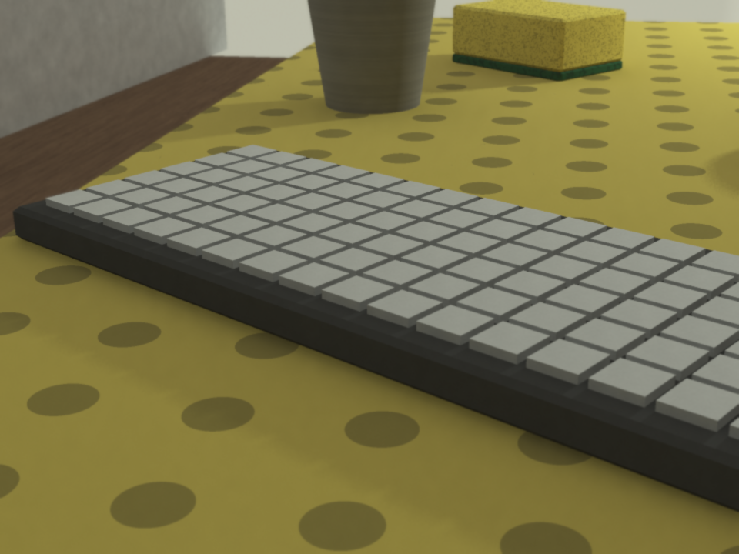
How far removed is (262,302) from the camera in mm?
347

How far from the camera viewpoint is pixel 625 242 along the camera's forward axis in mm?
378

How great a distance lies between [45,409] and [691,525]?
17.3 centimetres

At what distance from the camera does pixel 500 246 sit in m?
0.376

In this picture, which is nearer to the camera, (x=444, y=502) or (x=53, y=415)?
(x=444, y=502)

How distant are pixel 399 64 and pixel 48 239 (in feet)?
0.910

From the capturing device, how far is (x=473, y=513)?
0.255m

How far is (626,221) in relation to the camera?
1.489 feet

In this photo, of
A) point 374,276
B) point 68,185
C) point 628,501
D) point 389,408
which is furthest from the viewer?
point 68,185

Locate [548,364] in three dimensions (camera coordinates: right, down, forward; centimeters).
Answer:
(4.7, 2.3, 28.9)

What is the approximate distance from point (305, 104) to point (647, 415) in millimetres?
443

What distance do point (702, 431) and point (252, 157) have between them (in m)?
0.281

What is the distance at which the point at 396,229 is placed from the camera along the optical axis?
39.8cm

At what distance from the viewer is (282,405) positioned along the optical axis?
30.6cm

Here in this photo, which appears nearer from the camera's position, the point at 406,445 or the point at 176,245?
the point at 406,445

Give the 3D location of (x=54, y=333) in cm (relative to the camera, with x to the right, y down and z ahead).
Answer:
(-10.1, 1.8, 35.4)

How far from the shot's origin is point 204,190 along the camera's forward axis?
1.456 feet
